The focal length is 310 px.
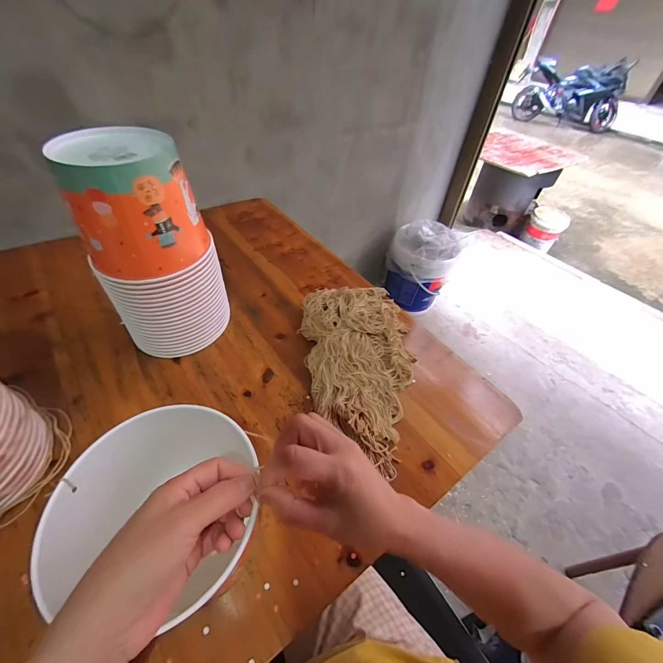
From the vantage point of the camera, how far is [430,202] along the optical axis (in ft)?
4.945

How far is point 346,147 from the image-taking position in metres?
1.052

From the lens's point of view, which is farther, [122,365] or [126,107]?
[126,107]

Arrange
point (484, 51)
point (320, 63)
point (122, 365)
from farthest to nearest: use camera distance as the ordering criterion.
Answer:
point (484, 51), point (320, 63), point (122, 365)

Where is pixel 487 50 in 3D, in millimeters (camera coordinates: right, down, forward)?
(594, -1069, 1189)

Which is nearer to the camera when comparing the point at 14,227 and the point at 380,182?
the point at 14,227

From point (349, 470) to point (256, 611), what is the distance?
0.679 feet

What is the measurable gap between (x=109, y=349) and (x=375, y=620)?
0.563m

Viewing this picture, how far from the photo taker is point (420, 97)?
1.121 meters

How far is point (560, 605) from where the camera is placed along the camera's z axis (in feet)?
0.886

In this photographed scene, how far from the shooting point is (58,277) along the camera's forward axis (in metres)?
0.602

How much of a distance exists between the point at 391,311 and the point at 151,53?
71.9 cm

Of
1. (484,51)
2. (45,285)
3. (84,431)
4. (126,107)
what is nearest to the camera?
(84,431)

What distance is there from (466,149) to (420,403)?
1424 mm

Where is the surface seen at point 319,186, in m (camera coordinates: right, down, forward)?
(-0.042, -0.501, 1.079)

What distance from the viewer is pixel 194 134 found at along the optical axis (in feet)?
2.459

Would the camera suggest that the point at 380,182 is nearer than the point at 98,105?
No

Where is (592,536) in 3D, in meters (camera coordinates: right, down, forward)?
(0.819, 0.643, 0.980)

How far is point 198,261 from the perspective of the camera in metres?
0.441

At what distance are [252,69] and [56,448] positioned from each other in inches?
35.30

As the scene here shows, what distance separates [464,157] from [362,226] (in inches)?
24.71

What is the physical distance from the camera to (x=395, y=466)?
412 mm

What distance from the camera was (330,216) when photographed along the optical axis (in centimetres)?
115.7
